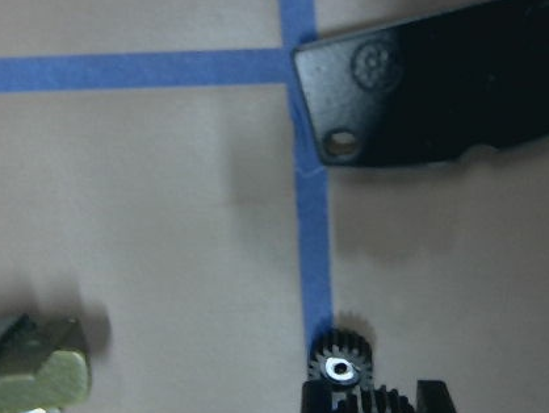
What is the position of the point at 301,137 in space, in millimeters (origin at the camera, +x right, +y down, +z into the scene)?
(8, -21, 181)

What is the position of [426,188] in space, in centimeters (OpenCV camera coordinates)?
(4.6, -0.5, 18.3)

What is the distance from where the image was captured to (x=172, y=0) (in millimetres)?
171

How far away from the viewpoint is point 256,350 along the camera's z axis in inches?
8.23

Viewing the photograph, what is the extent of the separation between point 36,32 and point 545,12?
14.0cm

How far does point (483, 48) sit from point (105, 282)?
0.452 ft

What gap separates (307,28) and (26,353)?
13.0 cm

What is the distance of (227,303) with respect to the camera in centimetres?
20.4

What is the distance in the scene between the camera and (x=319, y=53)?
16.3 centimetres

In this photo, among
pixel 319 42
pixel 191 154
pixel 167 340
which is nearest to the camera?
pixel 319 42

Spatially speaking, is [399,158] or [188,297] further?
[188,297]

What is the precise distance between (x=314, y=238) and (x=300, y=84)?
5.1 cm

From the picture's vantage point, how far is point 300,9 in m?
0.168

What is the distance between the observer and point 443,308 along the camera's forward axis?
0.196 meters

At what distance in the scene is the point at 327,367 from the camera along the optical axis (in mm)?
198

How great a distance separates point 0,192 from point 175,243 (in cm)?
5.6

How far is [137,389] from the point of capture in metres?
0.220

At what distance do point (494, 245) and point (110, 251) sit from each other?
122 mm

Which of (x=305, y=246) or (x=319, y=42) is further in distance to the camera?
(x=305, y=246)

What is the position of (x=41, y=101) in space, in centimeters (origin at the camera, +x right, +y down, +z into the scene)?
(-6.8, -3.1, 18.6)

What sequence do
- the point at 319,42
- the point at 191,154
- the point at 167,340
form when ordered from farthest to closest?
the point at 167,340 → the point at 191,154 → the point at 319,42

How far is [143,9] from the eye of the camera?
17.3cm
